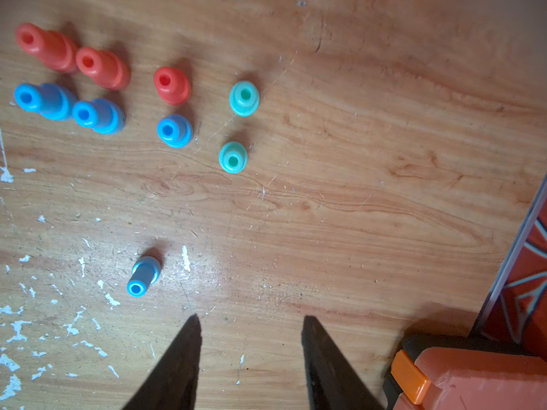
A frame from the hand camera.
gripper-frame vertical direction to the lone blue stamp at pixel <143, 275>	down
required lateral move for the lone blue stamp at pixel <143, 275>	left
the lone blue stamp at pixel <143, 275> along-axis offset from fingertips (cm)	9.8
